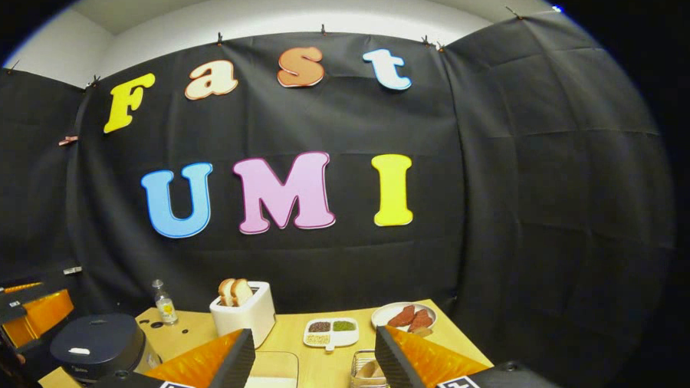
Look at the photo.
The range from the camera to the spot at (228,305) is 535 millimeters.
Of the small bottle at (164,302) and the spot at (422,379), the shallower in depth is the spot at (422,379).
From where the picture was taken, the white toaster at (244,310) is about 512 millimeters away.
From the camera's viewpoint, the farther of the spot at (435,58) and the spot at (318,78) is the spot at (435,58).
